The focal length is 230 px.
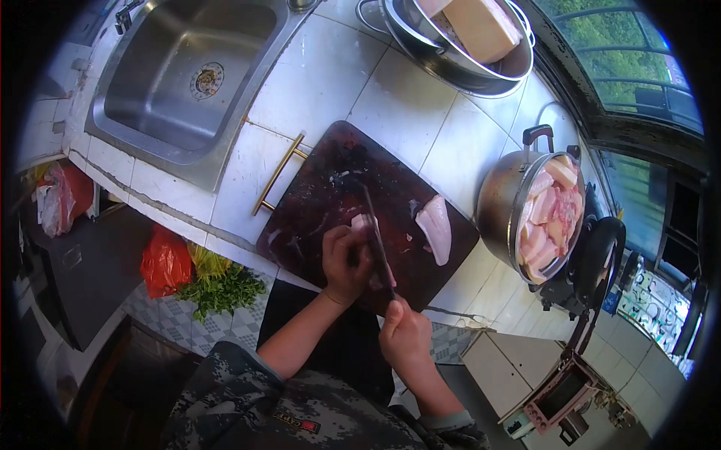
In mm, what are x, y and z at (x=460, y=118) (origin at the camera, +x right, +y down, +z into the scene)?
(178, -211, 368)

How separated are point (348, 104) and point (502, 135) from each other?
0.32 m

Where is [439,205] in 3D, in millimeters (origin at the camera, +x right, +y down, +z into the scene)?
(125, -44, 374)

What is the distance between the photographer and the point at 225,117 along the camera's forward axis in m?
0.30

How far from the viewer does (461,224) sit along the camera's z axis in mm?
429

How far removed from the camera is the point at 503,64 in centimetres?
30.1

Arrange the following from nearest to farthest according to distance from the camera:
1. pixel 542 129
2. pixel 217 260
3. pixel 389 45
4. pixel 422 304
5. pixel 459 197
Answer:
pixel 542 129, pixel 389 45, pixel 459 197, pixel 422 304, pixel 217 260

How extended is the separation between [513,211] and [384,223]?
21.3 centimetres

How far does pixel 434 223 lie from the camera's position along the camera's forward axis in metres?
0.37

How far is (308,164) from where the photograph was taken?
0.33 meters

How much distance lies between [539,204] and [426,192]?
0.667ft

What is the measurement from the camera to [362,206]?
0.36m

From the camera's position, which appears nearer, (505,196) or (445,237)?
(505,196)

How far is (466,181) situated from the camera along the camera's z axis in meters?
0.41

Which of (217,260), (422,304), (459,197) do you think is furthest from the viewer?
(217,260)

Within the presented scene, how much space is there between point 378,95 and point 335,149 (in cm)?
11.9

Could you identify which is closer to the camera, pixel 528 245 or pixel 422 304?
pixel 528 245

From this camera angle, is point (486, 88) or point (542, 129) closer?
point (542, 129)

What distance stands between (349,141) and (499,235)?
0.958ft

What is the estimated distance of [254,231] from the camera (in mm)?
371

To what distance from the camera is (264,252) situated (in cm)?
36.3

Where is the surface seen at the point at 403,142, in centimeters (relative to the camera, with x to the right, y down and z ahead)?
(6.4, -15.0, 36.4)

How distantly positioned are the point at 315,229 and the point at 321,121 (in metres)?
0.17
